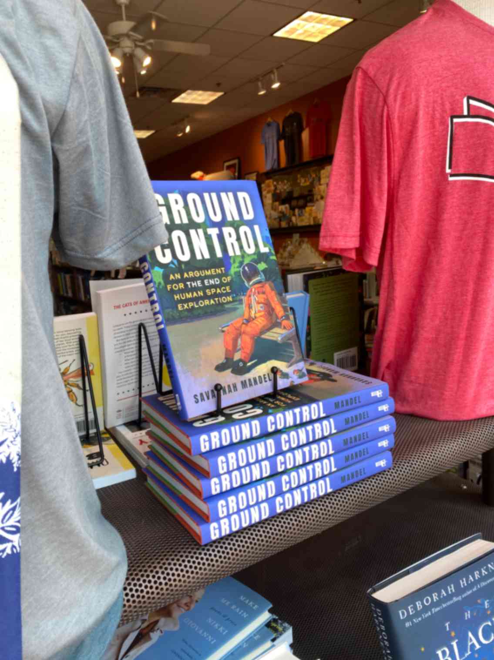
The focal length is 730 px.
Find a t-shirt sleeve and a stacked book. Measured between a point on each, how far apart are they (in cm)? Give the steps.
T-shirt sleeve: at (359, 178), depth ≈ 87.7 cm
Stacked book: at (267, 449), depth ≈ 67.2 cm
Difference in the image plane ≈ 31.5 cm
Depth difference = 87.7 - 67.2 = 20.5 cm
Straight-line distance = √(difference in the image plane² + depth difference²) = √(31.5² + 20.5²) = 37.6 cm
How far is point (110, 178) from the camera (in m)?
0.612
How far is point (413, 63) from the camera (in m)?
0.844
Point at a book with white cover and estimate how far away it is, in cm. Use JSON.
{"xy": [125, 350], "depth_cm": 84.5}
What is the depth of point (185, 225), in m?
0.711
